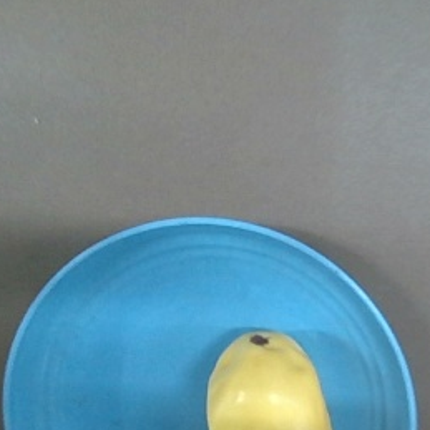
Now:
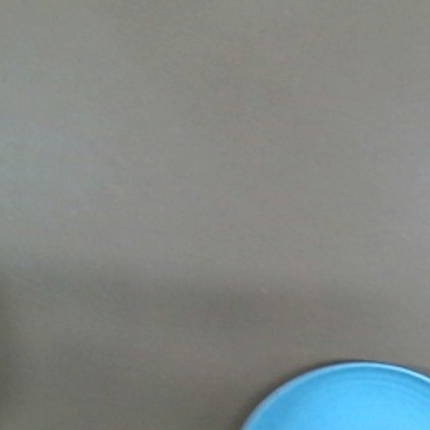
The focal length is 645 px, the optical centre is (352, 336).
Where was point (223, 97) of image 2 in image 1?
out of view
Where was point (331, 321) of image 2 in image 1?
[140, 162]
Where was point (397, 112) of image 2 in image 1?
out of view
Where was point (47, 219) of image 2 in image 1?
out of view
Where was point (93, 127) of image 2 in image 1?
out of view
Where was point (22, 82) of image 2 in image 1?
out of view
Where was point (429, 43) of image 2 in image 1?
out of view
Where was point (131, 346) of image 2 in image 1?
out of view
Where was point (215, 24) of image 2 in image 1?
out of view
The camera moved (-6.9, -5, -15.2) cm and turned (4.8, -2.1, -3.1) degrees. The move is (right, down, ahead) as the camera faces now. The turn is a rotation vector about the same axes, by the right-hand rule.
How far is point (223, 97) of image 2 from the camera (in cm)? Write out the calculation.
Same point in image 1: out of view, so can't triangulate
Depth by eye ≈ 44.5 cm
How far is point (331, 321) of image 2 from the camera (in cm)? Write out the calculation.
Same point in image 1: (140, 162)
Lens distortion: small
Corrected for the turn = (140, 162) rotated by (-4.8, 2.1, 3.1) degrees = (178, 210)
Parallax in x = 178 - 331 = -153 px
Pixels from centre = 178 - 352 = -174 px
Depth = (focal length × move right - pixels from centre × move ahead) / parallax = (645 × (-6.9) - (-174) × (-15.2)) / (-153) = (-4450.5 - 2644.8) / (-153) = -7095.3 / (-153) = 46.4 cm
